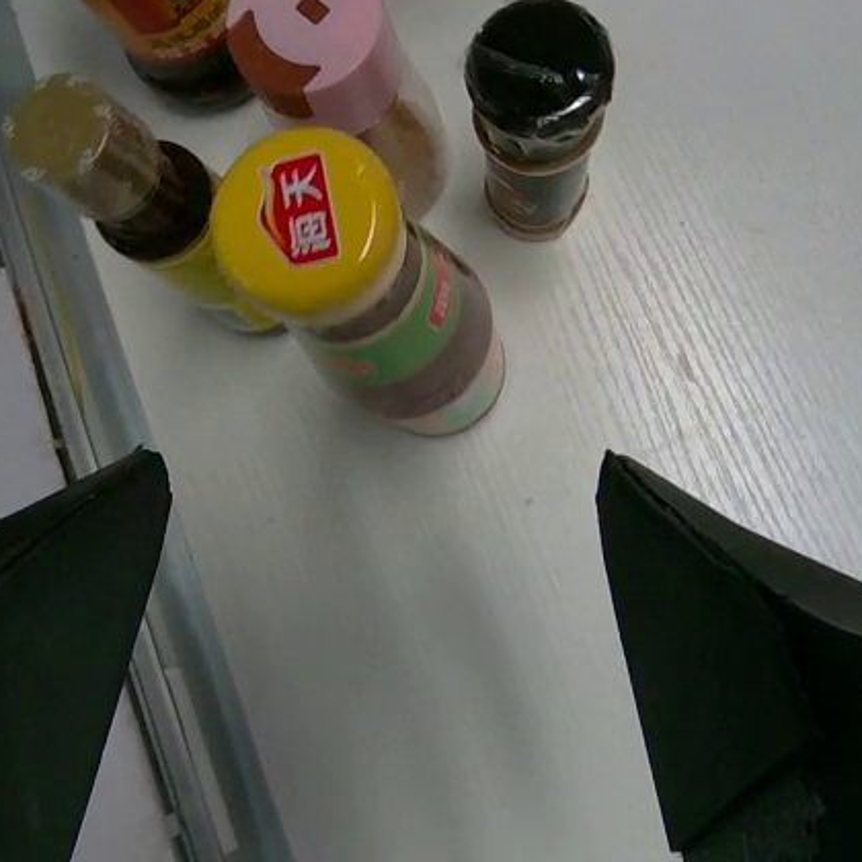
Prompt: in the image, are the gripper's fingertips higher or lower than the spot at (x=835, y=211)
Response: In the image, the gripper's fingertips appear lower than the spot at (x=835, y=211).

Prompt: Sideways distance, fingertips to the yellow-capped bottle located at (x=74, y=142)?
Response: That's 7.3 cm to the left.

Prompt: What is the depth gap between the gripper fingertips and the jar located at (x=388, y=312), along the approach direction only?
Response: Still 2.8 cm.

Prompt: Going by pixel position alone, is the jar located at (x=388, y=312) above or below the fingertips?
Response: The jar located at (x=388, y=312) appears above the fingertips in the shot.

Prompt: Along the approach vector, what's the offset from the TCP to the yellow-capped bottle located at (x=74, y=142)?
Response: About 7.8 cm, forward only.

